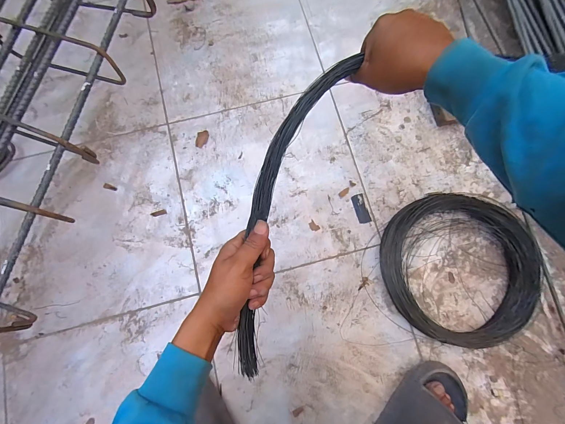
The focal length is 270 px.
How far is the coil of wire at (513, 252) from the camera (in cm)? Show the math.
Endpoints: (380, 268), (543, 268)
True size ~ 33.2 cm
Size in pixels = 543 - 380 = 163 px
Depth = focal length * true size / size in pixels = 270 * 33.2 / 163 = 55.0 cm
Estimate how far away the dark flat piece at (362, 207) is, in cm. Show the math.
Endpoints: (356, 194), (366, 223)
True size ~ 6.7 cm
Size in pixels = sqrt((366 - 356)**2 + (223 - 194)**2) = 31 px
Depth = focal length * true size / size in pixels = 270 * 6.7 / 31 = 58.4 cm
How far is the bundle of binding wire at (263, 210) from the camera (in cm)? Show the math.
Endpoints: (349, 56), (242, 375)
True size ~ 39.7 cm
Size in pixels = sqrt((349 - 242)**2 + (375 - 56)**2) = 336 px
Depth = focal length * true size / size in pixels = 270 * 39.7 / 336 = 31.9 cm
